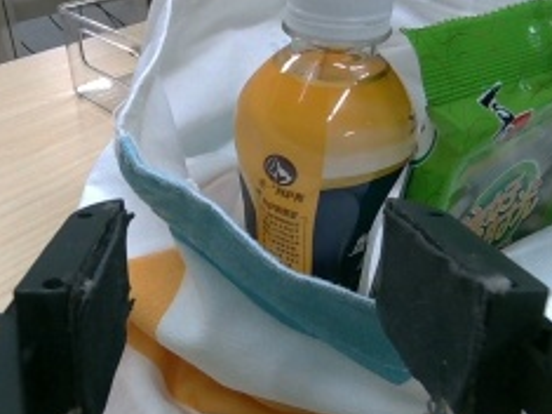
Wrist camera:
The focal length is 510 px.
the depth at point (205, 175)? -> Around 26.6 centimeters.
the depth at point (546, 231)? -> Around 22.2 centimeters.
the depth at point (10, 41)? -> Around 148.7 centimeters.
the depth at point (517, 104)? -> Around 16.2 centimeters.
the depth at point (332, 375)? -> Around 15.8 centimeters.
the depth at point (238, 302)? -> Around 15.6 centimeters.
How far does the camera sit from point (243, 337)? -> Around 15.7 centimeters.
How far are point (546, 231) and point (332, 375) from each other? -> Around 12.0 centimeters.
